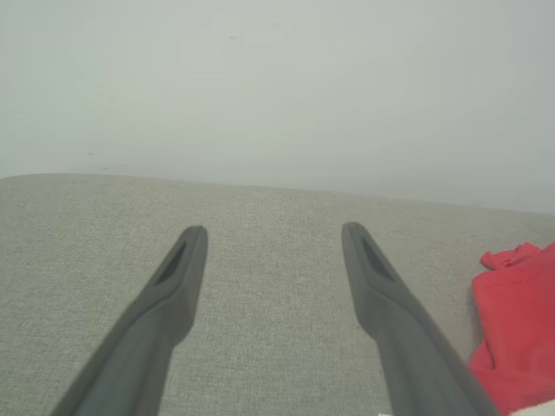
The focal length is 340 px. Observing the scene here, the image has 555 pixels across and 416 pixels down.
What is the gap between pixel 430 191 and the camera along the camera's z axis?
2.171 ft

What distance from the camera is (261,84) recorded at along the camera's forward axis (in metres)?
0.579

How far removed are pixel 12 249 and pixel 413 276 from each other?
0.369 m

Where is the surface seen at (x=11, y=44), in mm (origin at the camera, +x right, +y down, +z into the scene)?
(-449, -277, 572)

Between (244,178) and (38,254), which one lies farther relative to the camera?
(244,178)

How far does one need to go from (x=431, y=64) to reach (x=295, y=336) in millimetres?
504

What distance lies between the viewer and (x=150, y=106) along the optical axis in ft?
2.008

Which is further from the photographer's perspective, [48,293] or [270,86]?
[270,86]

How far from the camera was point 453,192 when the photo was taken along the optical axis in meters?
0.660

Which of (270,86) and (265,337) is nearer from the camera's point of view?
(265,337)

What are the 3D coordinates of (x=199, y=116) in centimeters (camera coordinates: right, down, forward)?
(-14.0, -16.5, 61.4)

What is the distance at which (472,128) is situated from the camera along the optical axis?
59.3 centimetres

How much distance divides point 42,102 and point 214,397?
25.47 inches

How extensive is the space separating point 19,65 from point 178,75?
281 mm

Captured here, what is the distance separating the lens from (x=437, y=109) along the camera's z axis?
0.580m

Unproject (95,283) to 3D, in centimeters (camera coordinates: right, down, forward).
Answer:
(-14.9, 6.2, 28.2)

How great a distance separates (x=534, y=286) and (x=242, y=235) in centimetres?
26.0

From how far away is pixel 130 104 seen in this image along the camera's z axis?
2.014 feet

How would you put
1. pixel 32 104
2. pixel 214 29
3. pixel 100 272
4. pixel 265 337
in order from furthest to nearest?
pixel 32 104 > pixel 214 29 > pixel 100 272 > pixel 265 337

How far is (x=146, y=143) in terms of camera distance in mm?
651

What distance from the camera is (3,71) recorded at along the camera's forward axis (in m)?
0.598

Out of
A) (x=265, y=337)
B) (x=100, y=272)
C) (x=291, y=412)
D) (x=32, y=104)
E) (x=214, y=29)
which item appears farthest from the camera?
(x=32, y=104)

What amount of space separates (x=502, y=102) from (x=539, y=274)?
421mm
